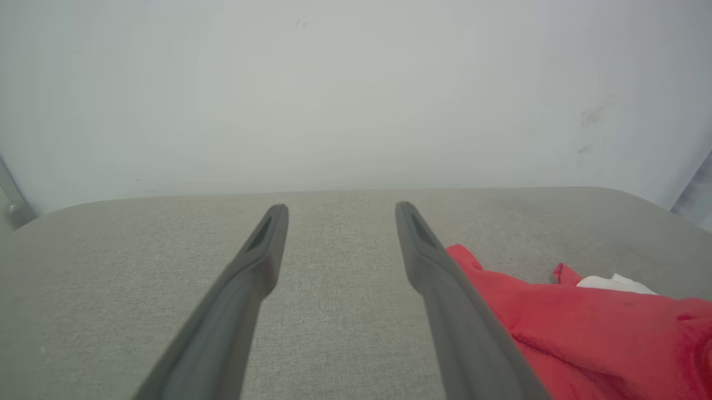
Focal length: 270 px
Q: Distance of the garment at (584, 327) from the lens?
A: 20.0 cm.
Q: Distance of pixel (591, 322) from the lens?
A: 20.1 cm.
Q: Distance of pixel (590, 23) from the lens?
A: 56.4 cm.
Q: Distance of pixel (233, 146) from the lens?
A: 59.3 cm.
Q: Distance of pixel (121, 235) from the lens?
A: 32.8 cm.
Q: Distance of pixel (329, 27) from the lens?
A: 50.8 cm.
